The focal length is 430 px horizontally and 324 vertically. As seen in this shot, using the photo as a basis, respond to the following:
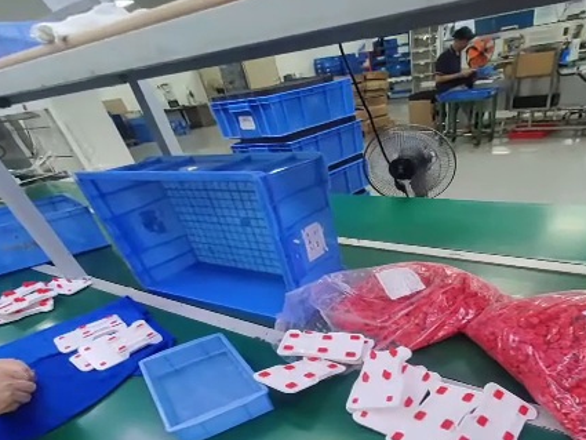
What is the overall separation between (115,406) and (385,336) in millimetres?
446

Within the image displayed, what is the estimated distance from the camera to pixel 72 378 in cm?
68.6

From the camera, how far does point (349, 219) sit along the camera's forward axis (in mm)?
1511

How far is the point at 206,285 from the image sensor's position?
1.01 meters

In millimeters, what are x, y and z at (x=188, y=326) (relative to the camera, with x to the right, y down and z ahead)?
(-206, 274, 820)

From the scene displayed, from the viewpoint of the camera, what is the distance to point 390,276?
66.4 cm

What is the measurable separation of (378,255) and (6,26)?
0.89 meters

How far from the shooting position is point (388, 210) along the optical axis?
1.59m

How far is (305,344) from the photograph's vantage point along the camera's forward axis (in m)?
0.62

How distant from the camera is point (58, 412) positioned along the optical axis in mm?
610

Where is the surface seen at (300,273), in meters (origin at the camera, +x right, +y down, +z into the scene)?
(0.013, 0.115, 0.698)

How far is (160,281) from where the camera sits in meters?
1.02

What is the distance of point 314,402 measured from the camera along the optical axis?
20.82 inches

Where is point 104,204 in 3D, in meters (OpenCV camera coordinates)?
(-0.375, -0.030, 0.939)

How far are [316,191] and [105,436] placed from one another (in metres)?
0.58
